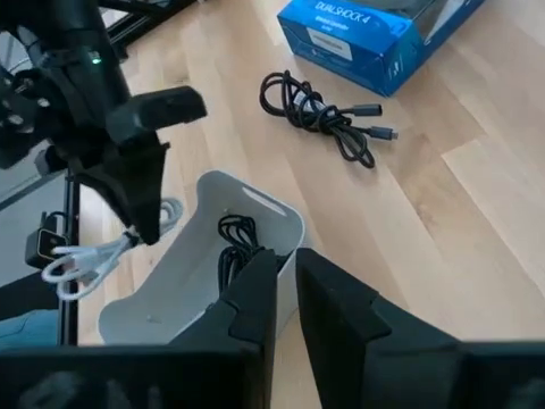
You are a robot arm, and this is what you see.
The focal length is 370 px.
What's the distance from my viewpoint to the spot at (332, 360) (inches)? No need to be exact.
3in.

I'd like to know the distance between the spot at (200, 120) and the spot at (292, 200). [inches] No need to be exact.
9in.

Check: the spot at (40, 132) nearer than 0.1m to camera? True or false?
False.

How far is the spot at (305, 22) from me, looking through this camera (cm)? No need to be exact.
44cm.

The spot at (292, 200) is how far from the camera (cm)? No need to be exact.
43cm.

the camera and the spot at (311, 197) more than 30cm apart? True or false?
True.

